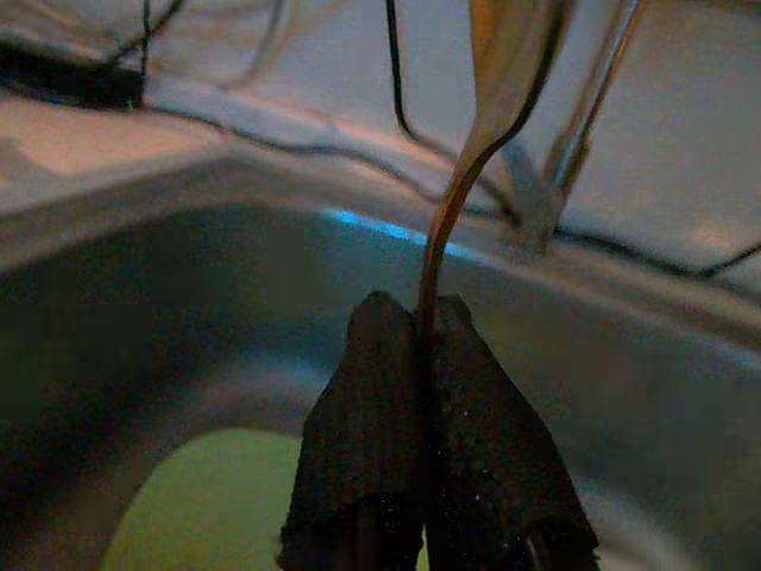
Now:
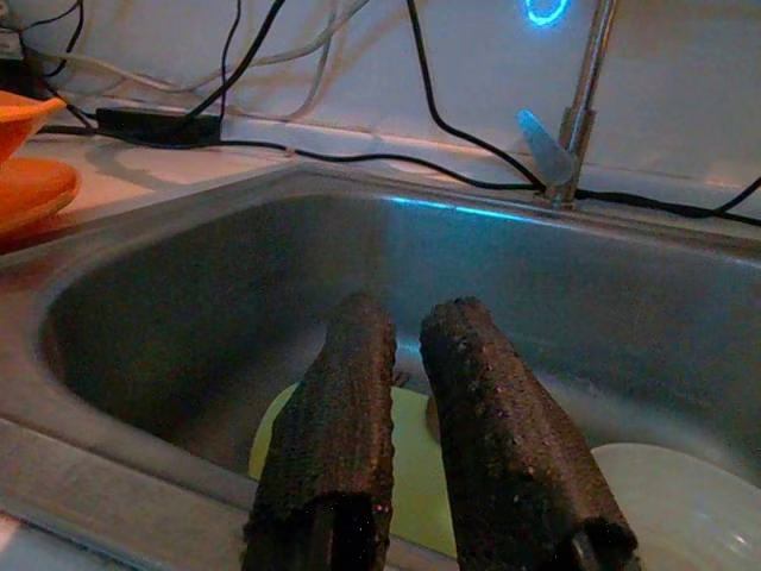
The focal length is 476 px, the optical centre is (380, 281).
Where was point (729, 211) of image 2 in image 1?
[717, 275]
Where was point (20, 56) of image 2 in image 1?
out of view
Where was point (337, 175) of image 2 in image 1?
[276, 173]
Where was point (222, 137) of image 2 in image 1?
[142, 99]
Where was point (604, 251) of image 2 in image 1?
[578, 312]
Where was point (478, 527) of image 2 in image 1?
on the gripper
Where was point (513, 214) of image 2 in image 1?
[480, 253]
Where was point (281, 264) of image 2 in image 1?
[190, 286]
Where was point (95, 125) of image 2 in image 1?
out of view
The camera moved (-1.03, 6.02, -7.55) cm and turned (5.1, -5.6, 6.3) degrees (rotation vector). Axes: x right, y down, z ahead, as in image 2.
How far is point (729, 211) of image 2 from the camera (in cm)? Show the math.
Same point in image 1: (717, 275)
Lens distortion: small
With the camera's turn undone = (717, 275) rotated by (-5.1, 5.6, -6.3) degrees = (791, 276)
Disparity in y = 276 − 211 = 65 px
Pixels from centre = 276 − 281 = -5 px
Depth = (focal length × move down − pixels from centre × move ahead) ÷ disparity = (476 × 6.02 − (-5) × (-7.55)) ÷ 65 = (2865.52 − 37.75) ÷ 65 = 2827.77 ÷ 65 = 43.5 cm
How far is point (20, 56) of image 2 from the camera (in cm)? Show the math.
Same point in image 1: out of view, so can't triangulate
Depth ≈ 59.3 cm
